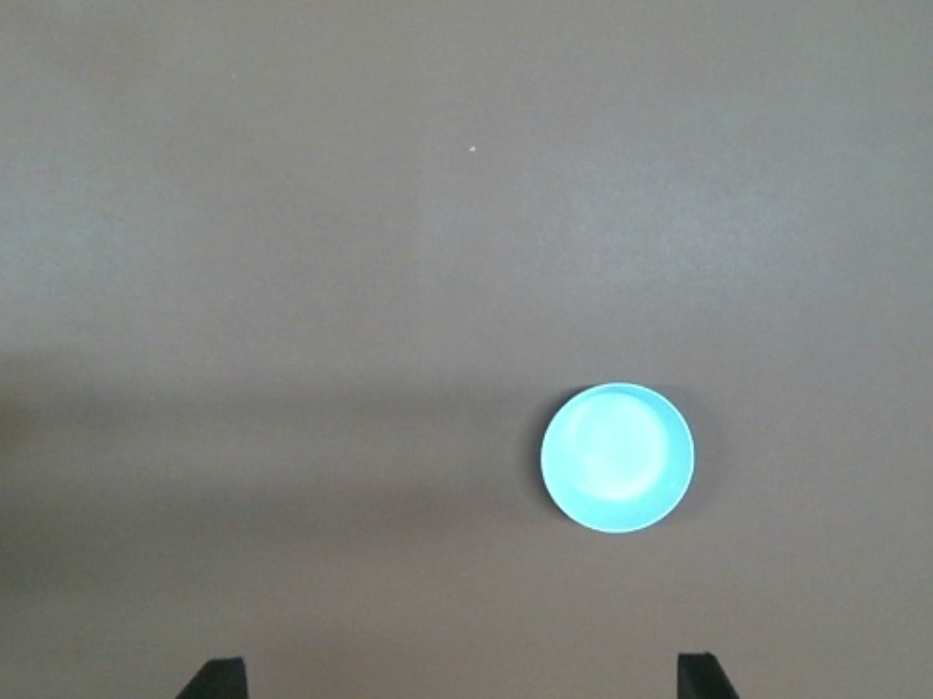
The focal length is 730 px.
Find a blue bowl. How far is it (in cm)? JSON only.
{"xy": [617, 451], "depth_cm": 60.8}
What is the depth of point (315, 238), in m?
0.61
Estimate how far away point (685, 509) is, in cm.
62.7
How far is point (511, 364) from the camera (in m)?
0.61
